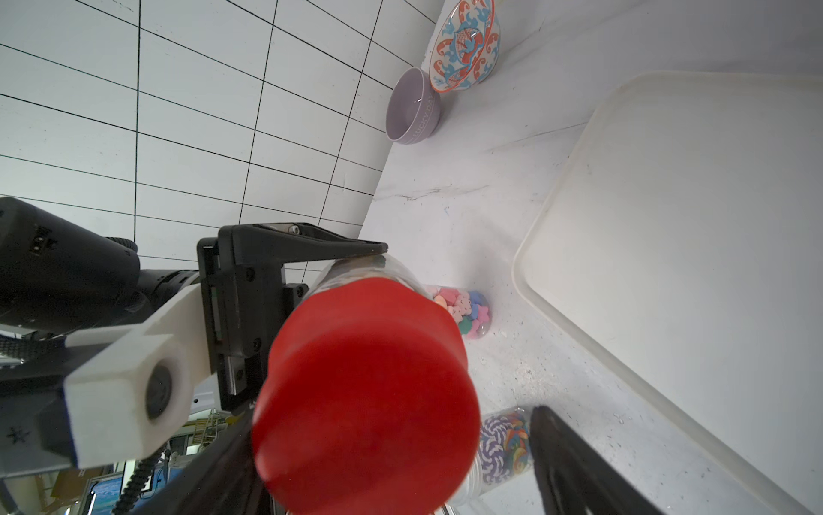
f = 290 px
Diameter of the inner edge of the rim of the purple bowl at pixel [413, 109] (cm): 10.1
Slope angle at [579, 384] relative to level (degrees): 0
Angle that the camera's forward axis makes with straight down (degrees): 54
